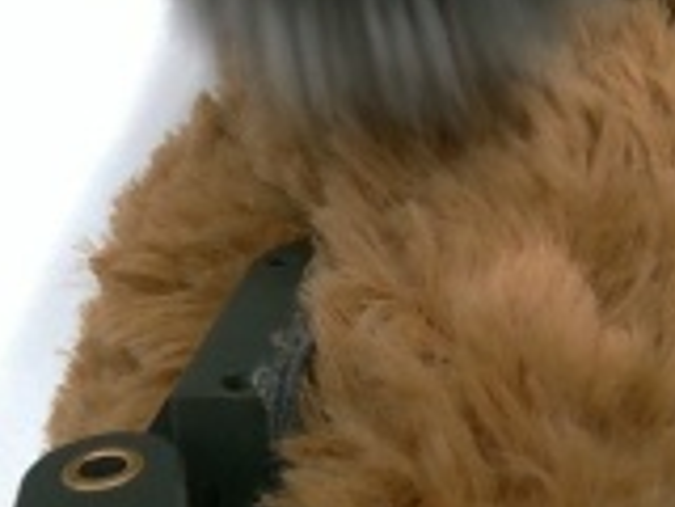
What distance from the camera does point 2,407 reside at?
211 millimetres

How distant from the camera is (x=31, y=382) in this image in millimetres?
213

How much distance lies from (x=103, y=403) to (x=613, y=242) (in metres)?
0.063

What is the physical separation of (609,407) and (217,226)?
5.9 centimetres

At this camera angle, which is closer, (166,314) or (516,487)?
(516,487)

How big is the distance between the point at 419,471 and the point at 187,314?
0.046 meters

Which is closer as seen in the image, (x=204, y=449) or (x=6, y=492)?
(x=204, y=449)

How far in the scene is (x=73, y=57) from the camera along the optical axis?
0.261 m

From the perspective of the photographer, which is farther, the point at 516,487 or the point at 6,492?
the point at 6,492

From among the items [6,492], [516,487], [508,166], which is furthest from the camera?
[6,492]

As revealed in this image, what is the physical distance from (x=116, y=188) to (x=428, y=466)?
0.578 ft

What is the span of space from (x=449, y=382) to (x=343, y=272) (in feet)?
0.055

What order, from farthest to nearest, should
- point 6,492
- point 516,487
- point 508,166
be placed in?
1. point 6,492
2. point 508,166
3. point 516,487

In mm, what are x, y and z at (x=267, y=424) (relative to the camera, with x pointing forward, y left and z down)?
(76, 5, 14)

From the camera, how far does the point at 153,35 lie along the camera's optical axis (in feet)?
0.859

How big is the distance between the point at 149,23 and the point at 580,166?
20.0 centimetres

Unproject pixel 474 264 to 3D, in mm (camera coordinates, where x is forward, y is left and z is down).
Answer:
(84, -13, 1)

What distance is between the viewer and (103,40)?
0.865 ft

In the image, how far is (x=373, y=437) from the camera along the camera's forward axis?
0.078 meters

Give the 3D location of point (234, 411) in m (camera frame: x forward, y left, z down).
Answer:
(0.076, 0.008, 0.013)

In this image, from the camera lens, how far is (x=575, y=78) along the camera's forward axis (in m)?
0.093

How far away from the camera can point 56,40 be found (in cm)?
26.6

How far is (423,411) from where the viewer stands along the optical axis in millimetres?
78
